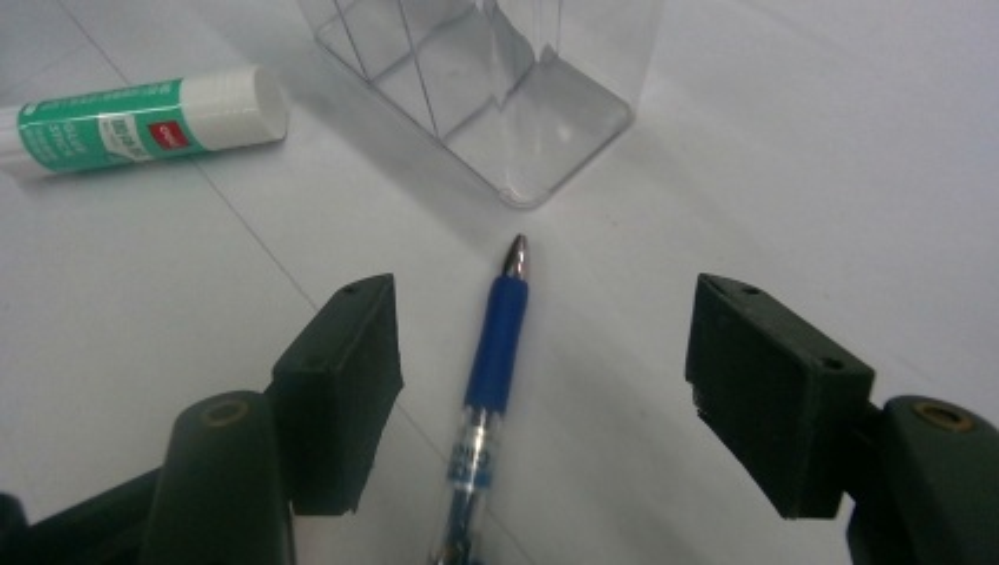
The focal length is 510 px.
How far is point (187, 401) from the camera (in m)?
0.153
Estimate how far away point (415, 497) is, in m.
0.138
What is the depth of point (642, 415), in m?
0.142
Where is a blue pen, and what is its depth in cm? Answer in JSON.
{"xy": [495, 354], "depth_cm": 14.3}
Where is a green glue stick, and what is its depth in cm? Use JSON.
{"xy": [142, 125], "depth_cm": 17.0}
